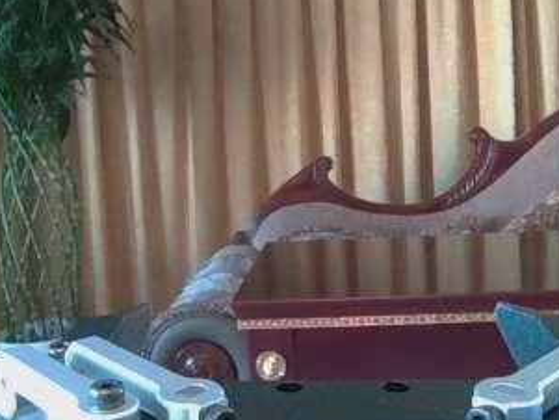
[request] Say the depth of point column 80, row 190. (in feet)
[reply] About 10.6 feet
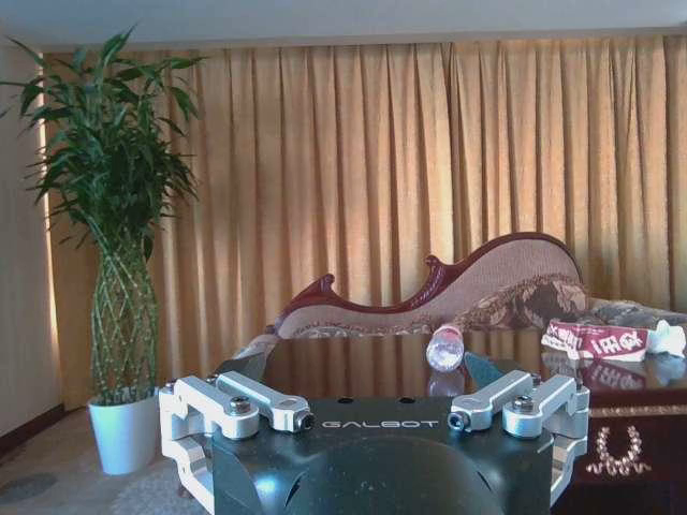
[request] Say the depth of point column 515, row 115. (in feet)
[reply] About 9.2 feet
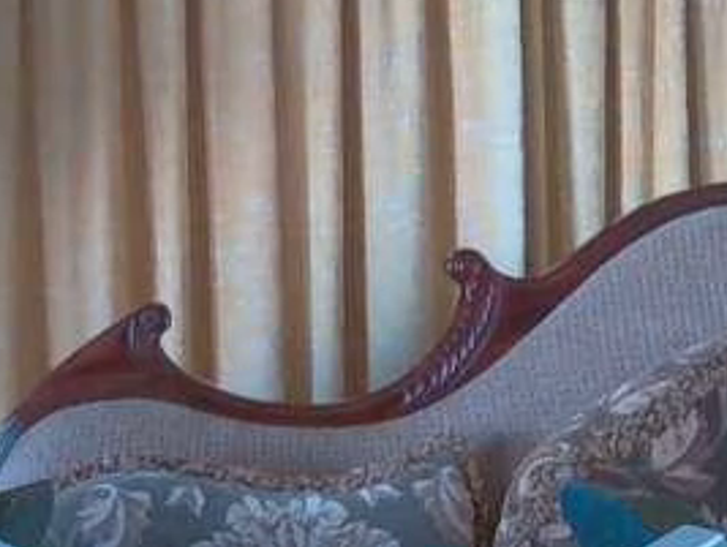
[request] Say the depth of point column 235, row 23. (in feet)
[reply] About 7.7 feet
